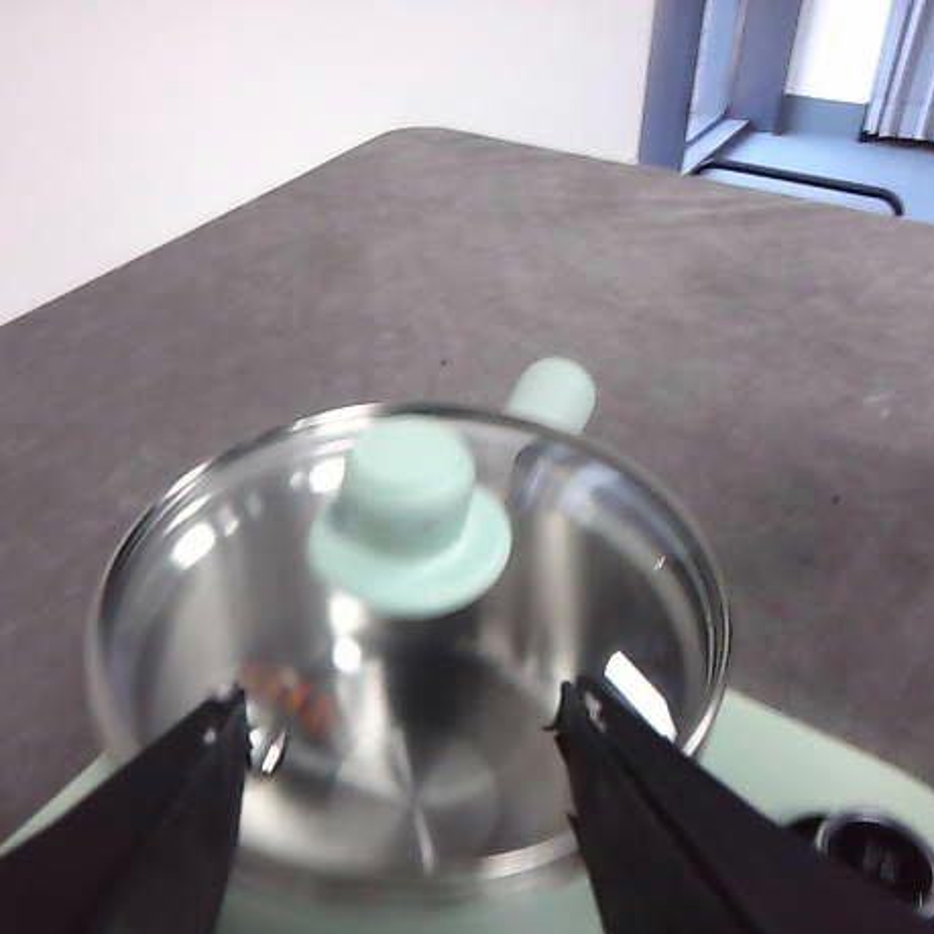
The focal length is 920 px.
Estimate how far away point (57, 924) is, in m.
0.079
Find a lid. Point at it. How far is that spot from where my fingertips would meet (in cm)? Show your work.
Where the fingertips would meet: at (405, 676), depth: about 13.3 cm
Lid: at (424, 666), depth: about 28.9 cm
Ahead = object depth - fingertip depth = 28.9 - 13.3 = 15.6 cm
Right of the fingertips: about 0.6 cm
Down from the fingertips: about 2.9 cm
Straight-line distance = sqrt(ahead^2 + right^2 + down^2) = sqrt(15.6^2 + 0.6^2 + 2.9^2) = 15.9 cm
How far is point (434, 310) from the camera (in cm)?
64.6
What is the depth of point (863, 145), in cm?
293.1
